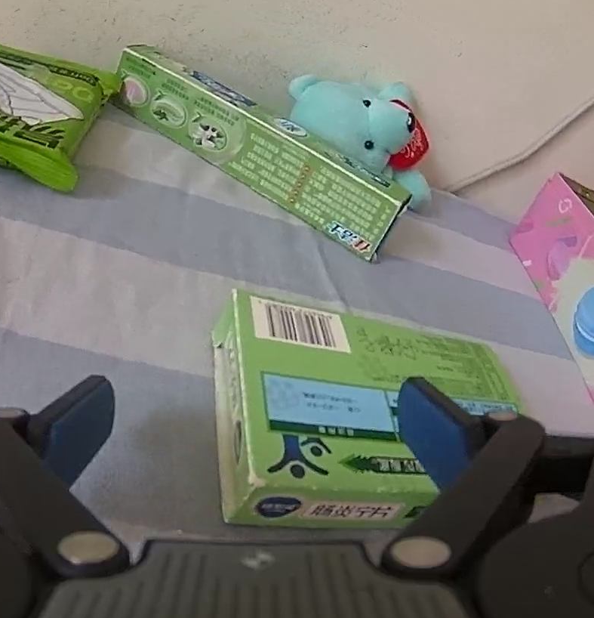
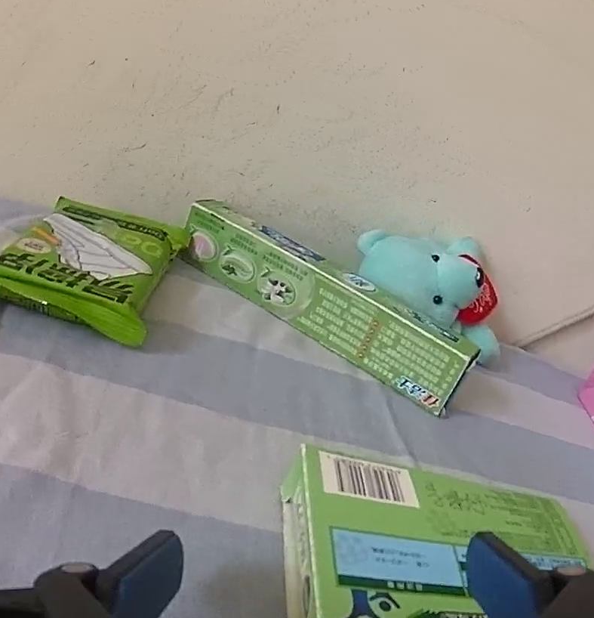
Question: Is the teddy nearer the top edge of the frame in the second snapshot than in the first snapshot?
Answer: No

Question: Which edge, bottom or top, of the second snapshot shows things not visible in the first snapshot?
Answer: Top

